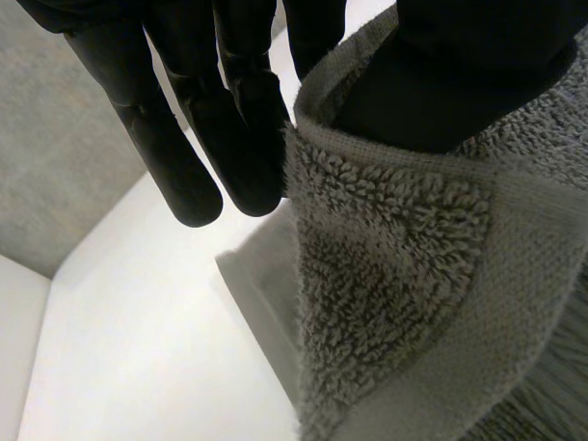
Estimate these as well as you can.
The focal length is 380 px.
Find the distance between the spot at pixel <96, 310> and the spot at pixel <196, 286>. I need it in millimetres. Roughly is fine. roughly 175 mm
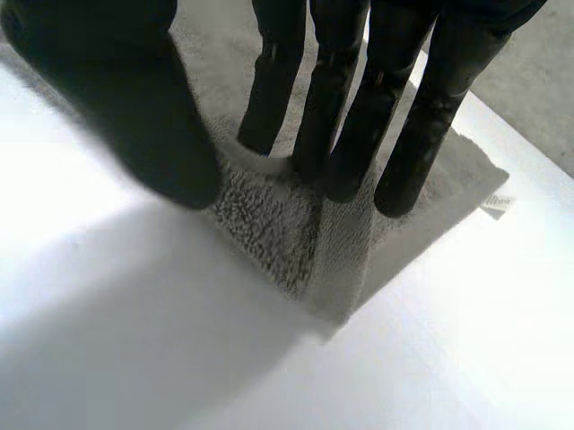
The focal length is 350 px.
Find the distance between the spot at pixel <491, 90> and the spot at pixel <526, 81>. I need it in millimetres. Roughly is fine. roughly 48 mm
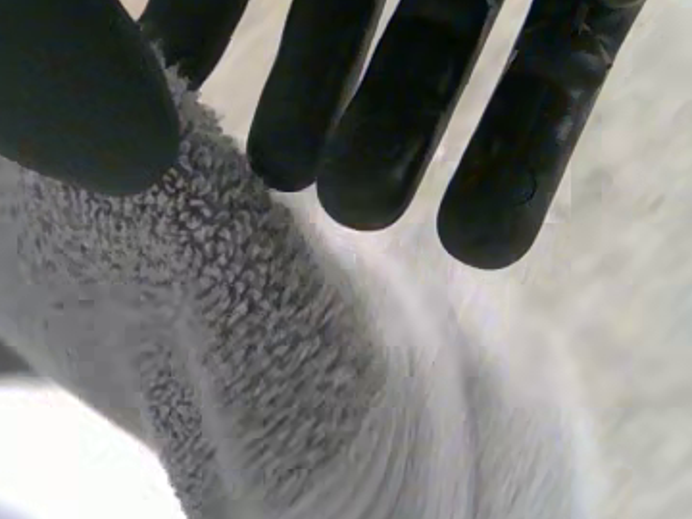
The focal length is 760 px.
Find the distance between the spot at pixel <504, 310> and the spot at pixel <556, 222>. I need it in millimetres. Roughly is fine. roughly 81 mm
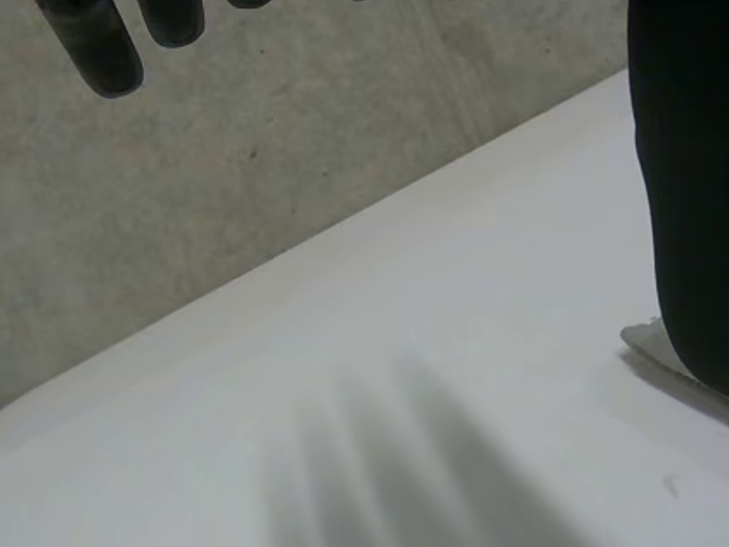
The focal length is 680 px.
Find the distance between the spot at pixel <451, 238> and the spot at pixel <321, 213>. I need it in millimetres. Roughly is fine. roughly 214 mm
